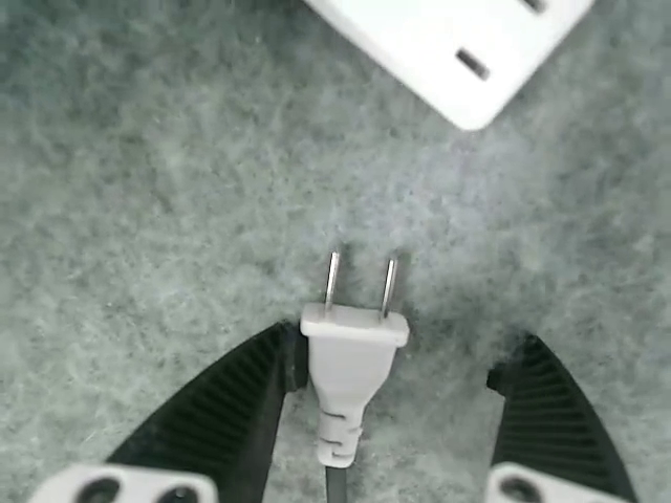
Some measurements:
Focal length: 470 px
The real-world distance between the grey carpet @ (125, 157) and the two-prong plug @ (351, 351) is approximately 6 cm.
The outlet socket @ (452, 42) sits 8 cm from the camera.
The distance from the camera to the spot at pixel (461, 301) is 12 cm.
